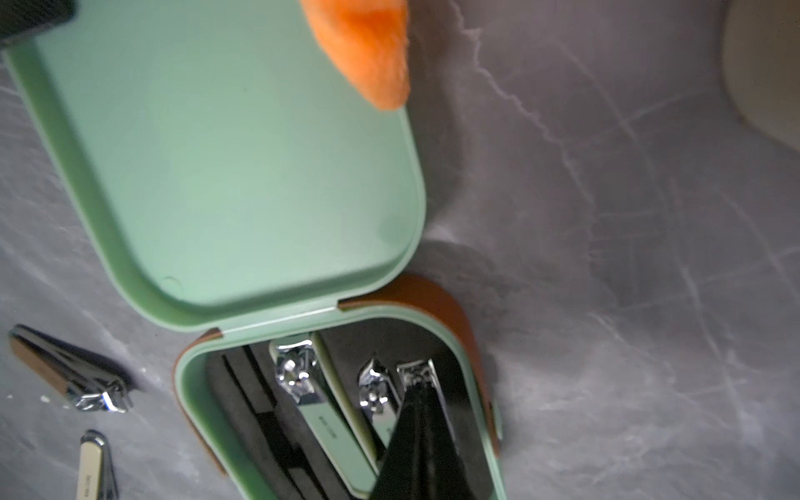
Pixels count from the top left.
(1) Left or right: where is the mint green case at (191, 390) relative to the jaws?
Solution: left
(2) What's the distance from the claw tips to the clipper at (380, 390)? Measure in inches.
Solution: approx. 0.4 in
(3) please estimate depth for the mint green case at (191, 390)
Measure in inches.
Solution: approx. 3.9 in
